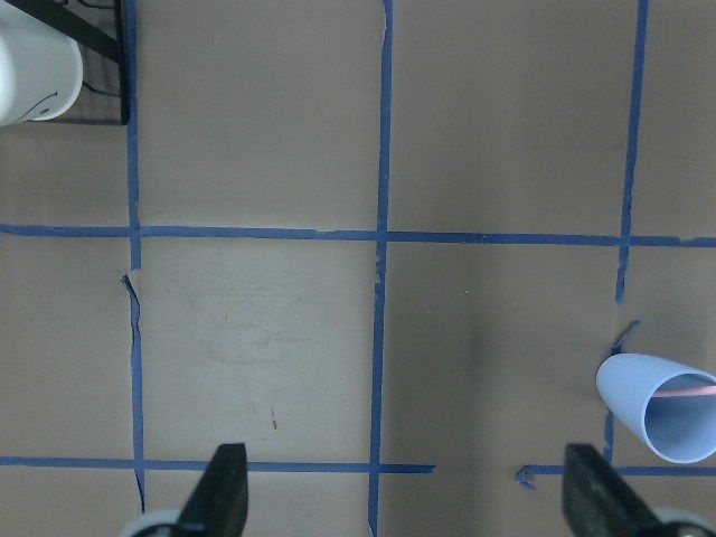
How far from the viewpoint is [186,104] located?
0.49 meters

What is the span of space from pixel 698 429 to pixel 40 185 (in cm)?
64.6

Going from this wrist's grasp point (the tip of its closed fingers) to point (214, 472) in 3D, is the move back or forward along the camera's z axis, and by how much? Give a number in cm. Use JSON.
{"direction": "back", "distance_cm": 3.3}

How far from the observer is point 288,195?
50.5 cm

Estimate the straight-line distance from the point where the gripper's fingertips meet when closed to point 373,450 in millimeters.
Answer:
394

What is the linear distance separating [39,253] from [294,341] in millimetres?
263

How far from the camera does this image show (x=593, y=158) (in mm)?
506

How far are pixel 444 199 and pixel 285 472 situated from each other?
32.1cm

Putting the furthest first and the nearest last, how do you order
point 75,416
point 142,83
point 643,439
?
point 75,416 > point 142,83 > point 643,439

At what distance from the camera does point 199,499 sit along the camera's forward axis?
11.5 cm

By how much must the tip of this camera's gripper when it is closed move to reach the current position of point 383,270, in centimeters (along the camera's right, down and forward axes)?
(1.0, -5.8, 35.4)

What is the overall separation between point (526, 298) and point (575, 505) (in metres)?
0.40

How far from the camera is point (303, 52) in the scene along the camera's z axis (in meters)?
0.49

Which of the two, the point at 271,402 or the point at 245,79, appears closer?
the point at 245,79

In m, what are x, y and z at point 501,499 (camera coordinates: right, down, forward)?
(0.147, 0.239, 0.541)

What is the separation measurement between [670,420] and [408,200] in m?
0.32

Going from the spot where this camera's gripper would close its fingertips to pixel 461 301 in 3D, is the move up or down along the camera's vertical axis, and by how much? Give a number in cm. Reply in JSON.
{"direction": "up", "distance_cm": 2.7}

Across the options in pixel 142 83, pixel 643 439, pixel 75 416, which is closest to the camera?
pixel 643 439

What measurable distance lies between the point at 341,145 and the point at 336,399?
9.97 inches

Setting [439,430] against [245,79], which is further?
[439,430]

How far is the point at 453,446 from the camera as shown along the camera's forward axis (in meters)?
0.53

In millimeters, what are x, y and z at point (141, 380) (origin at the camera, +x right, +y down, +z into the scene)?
(-221, 111, 522)

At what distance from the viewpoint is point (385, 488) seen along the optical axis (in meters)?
0.54

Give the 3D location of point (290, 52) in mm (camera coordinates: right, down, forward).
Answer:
(-67, -207, 490)

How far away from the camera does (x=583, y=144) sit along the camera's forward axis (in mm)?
504

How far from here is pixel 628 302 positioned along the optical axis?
52.2 centimetres
